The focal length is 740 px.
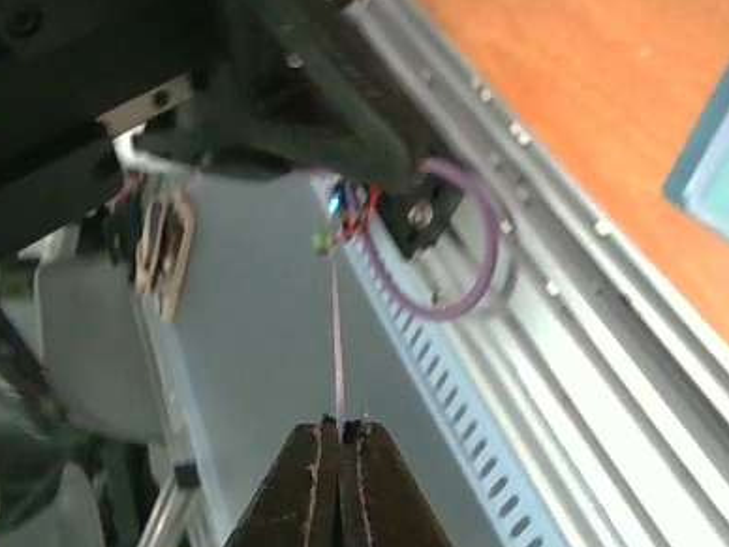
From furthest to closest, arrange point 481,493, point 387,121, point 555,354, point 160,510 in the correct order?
point 160,510 → point 481,493 → point 555,354 → point 387,121

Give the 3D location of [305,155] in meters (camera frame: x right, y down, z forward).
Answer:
(-0.015, -0.030, 0.184)

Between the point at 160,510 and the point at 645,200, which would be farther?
the point at 160,510

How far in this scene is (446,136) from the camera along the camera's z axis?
1.374 feet

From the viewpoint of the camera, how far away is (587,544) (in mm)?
348

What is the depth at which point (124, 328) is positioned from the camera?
101.6 cm

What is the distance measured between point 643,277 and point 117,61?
0.24 m

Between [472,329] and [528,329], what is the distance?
0.133 feet

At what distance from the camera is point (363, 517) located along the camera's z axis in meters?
0.07

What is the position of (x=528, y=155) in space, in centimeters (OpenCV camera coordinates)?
(8.3, -6.1, 37.6)

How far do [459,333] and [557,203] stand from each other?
96 mm

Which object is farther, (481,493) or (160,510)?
(160,510)

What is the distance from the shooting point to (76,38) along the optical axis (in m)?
0.17

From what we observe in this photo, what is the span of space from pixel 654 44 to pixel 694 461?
0.17 meters

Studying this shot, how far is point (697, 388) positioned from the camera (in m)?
0.31

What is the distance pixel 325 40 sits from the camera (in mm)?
150

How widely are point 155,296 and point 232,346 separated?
0.693ft

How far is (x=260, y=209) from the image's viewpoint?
2.126 ft

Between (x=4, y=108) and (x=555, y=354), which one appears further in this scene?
(x=555, y=354)

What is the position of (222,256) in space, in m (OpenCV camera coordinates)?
(-0.141, -0.017, 0.733)

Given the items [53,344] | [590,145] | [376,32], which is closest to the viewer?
[590,145]

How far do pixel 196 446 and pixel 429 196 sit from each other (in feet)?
1.64

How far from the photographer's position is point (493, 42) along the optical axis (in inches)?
15.29
